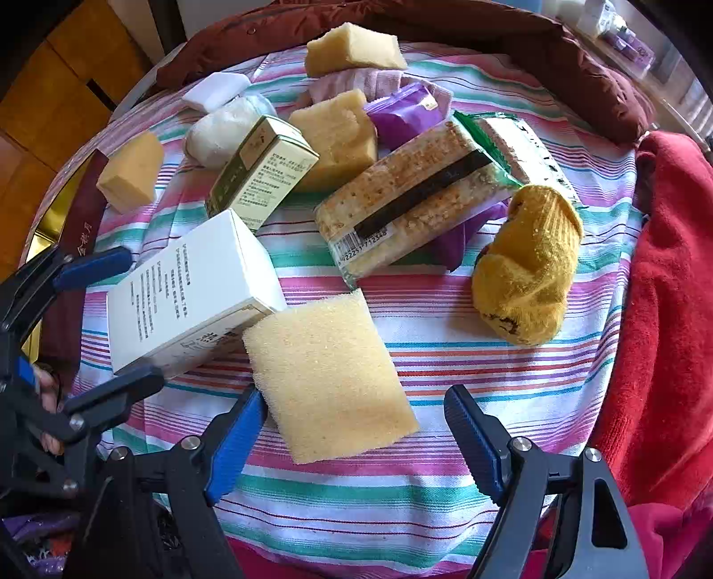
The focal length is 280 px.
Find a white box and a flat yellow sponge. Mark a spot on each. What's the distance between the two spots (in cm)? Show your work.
White box: pixel (187, 290), depth ≈ 10.4 cm
Flat yellow sponge: pixel (330, 374), depth ≈ 10.6 cm
Gap across the image ≈ 7.3 cm
Depth gap = 10.6 - 10.4 = 0.2 cm
Distance = √(gap across the image² + depth gap²) = √(7.3² + 0.2²) = 7.3 cm
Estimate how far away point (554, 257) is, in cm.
9.0
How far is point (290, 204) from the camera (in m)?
0.170
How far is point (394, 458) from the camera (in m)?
0.128
